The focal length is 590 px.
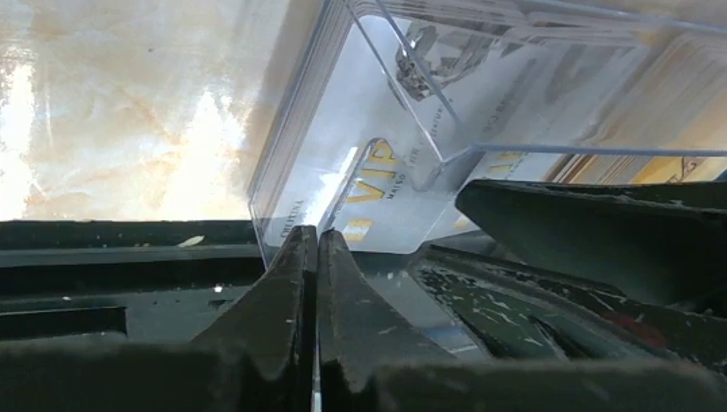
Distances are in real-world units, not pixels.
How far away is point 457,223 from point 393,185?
0.033 metres

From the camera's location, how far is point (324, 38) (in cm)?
14.5

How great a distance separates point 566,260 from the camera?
0.572ft

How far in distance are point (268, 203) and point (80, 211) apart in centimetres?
5.7

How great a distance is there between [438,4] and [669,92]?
0.104 m

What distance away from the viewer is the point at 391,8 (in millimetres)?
133

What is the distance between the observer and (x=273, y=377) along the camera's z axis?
1.63 inches

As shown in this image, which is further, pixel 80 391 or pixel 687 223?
pixel 687 223

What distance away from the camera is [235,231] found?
0.720 ft

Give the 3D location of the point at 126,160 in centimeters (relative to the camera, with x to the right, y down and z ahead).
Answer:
(-6.7, -1.3, 16.0)

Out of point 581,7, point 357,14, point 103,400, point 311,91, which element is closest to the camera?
point 103,400

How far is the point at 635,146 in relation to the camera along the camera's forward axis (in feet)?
0.693

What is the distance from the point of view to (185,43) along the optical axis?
0.449 feet

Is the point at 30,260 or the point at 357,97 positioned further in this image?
the point at 30,260

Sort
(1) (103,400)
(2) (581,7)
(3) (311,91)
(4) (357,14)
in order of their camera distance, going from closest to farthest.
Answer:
(1) (103,400) < (4) (357,14) < (3) (311,91) < (2) (581,7)

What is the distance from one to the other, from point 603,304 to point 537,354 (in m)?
0.026

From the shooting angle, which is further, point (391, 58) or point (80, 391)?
point (391, 58)

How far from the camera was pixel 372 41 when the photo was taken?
0.135 meters

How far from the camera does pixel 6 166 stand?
14.5cm

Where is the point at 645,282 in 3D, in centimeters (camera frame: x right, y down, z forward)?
(7.5, 2.0, 16.4)

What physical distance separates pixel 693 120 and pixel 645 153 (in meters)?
0.018

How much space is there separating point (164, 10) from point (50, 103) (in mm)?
38

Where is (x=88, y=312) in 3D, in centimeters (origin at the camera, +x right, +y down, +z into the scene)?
(-10.1, 3.9, 20.8)
